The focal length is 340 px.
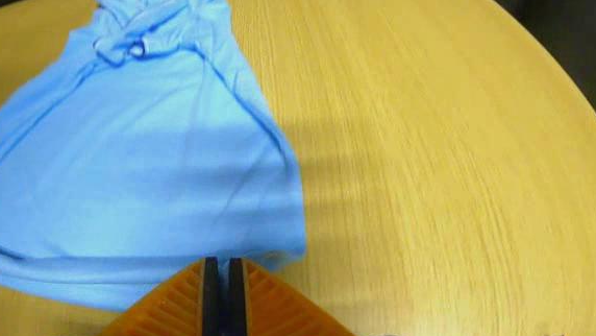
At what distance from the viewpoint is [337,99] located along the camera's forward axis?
0.263 meters

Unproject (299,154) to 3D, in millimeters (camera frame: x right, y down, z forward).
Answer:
(1, -10, 232)

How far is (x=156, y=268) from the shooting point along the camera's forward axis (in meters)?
0.181

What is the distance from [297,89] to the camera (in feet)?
0.884

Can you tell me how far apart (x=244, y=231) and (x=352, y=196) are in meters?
0.072

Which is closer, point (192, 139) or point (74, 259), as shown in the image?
point (74, 259)

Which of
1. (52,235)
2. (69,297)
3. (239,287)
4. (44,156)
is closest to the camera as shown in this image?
(239,287)

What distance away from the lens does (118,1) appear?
347 mm

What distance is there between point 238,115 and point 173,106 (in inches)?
2.27

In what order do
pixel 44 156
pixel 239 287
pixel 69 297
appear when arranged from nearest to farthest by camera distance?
pixel 239 287 → pixel 69 297 → pixel 44 156

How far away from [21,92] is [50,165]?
121 millimetres

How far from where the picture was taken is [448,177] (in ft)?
0.724

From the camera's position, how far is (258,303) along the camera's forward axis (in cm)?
11.6

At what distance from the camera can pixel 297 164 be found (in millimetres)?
227

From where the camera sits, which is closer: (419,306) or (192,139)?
(419,306)

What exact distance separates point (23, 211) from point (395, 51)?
36.7 centimetres

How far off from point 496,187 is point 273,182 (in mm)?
165

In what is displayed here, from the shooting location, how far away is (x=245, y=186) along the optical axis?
21.7 cm

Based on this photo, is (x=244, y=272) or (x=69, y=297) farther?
(x=69, y=297)

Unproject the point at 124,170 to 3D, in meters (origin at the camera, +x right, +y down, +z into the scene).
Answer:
(-0.125, 0.005, 0.220)

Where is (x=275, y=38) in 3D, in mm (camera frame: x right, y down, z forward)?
(-19, -149, 315)

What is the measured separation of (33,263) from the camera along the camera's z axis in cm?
16.8

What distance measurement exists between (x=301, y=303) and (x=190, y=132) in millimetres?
176
